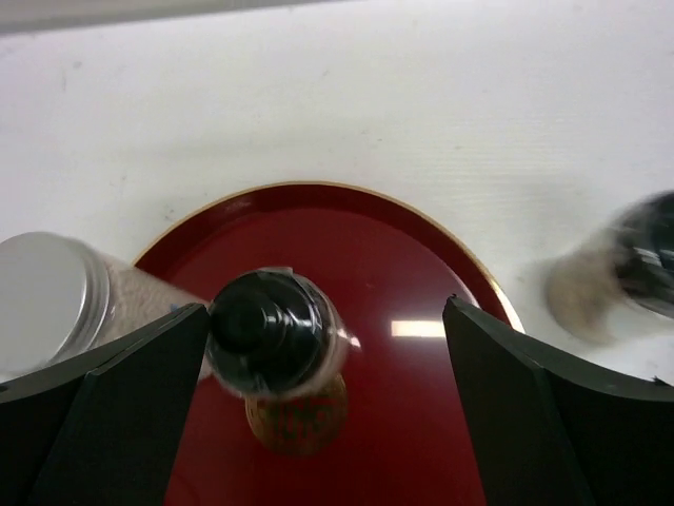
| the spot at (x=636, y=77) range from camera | 13 in. |
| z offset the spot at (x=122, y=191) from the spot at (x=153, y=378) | 10 in. |
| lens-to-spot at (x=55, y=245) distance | 6 in. |
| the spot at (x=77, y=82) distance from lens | 15 in. |
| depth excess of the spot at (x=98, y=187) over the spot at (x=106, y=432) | 11 in. |
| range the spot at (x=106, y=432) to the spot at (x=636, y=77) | 16 in. |
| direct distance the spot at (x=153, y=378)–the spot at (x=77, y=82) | 16 in. |
